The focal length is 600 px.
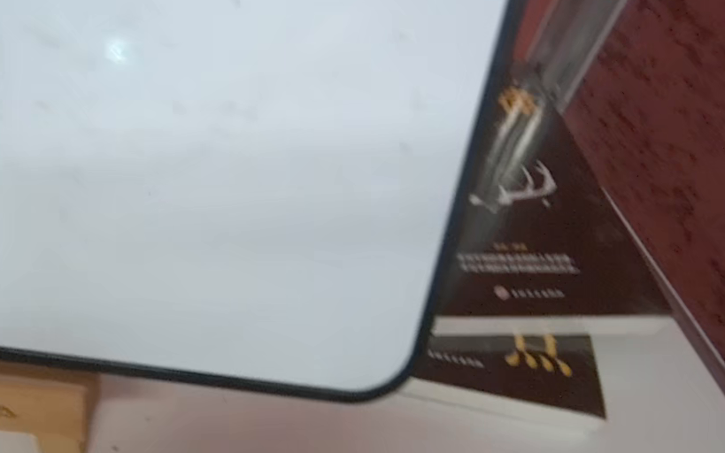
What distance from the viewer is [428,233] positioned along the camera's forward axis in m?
0.21

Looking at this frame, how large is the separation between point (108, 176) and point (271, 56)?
0.209ft

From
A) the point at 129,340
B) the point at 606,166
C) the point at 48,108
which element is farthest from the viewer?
the point at 606,166

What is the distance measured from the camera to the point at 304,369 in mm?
222

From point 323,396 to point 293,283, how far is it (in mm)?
47

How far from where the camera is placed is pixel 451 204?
0.21 meters

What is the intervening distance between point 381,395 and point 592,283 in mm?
159

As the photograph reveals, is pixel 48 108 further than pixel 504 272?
No

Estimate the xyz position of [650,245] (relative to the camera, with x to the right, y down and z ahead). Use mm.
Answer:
(202, 18, 502)

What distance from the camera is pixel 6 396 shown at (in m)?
0.19

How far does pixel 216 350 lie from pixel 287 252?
45mm

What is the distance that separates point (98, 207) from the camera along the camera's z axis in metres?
0.19

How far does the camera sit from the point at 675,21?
505 millimetres

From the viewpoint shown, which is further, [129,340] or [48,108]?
[129,340]

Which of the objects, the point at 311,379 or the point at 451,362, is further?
the point at 451,362

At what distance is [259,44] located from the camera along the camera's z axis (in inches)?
7.34

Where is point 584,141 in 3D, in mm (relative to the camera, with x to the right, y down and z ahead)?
(177, -62, 575)

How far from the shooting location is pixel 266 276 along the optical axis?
0.21 metres

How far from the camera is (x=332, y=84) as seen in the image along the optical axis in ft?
0.64

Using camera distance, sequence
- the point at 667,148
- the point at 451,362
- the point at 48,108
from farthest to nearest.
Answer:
1. the point at 667,148
2. the point at 451,362
3. the point at 48,108

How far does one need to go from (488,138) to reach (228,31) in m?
0.09

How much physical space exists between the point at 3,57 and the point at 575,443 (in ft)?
0.95

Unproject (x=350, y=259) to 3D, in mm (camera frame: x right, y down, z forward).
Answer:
(-5, 11, 212)
